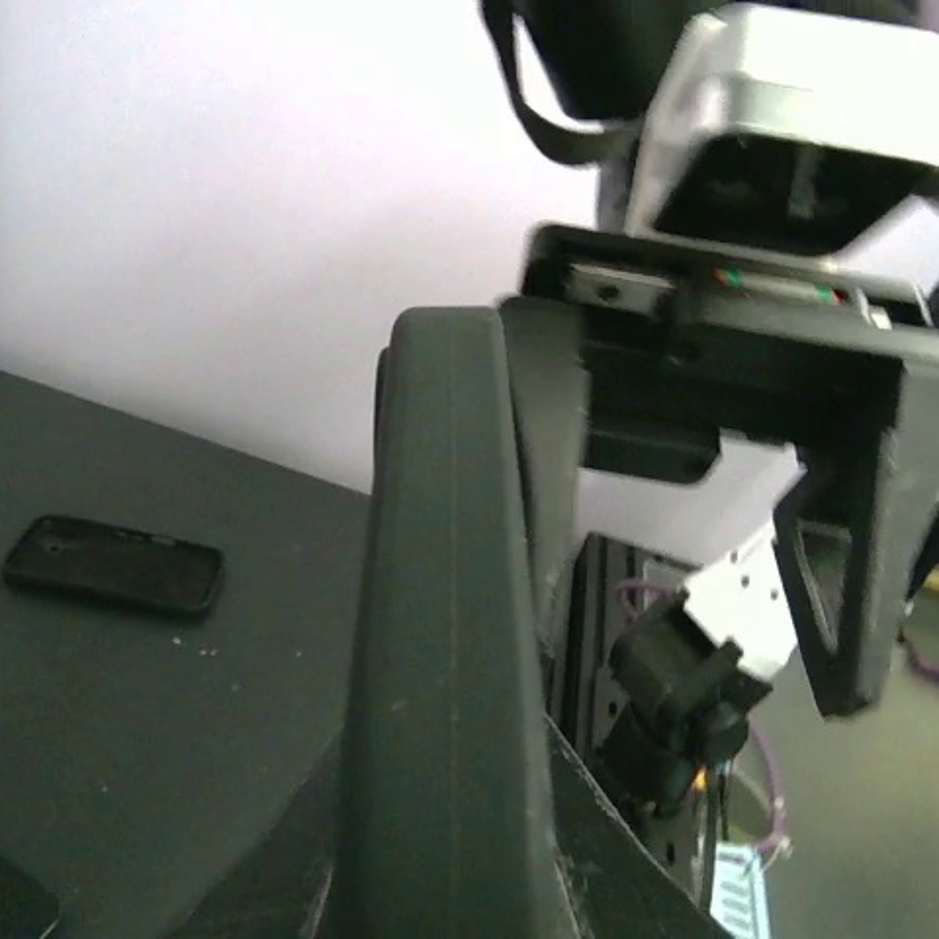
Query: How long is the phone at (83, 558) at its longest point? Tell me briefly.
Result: I'd guess 6.1 inches.
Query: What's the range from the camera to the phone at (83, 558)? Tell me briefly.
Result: It's 22.9 inches away.
